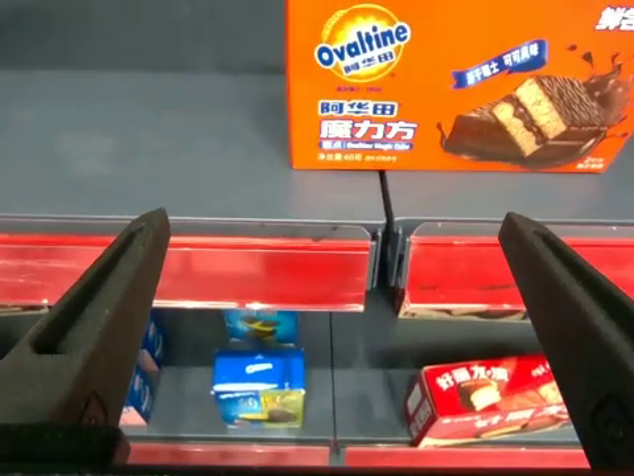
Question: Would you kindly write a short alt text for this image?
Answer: Dark gripper fingers in front of grey shelves stocked with packaged snacks.

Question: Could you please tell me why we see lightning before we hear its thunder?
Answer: Light travels much faster than sound, so the flash reaches us first.

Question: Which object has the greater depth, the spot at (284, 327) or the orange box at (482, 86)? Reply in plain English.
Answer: Of the spot at (284, 327) and the orange box at (482, 86), the one farther from the camera is the spot at (284, 327).

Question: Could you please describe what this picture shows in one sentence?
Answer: A gripper's two dark fingers reach toward grey store shelves with red edge strips, which hold a large orange Ovaltine box above and smaller blue and red snack boxes below.

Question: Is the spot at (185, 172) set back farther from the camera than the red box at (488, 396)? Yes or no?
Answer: no

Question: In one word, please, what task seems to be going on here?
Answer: Picking

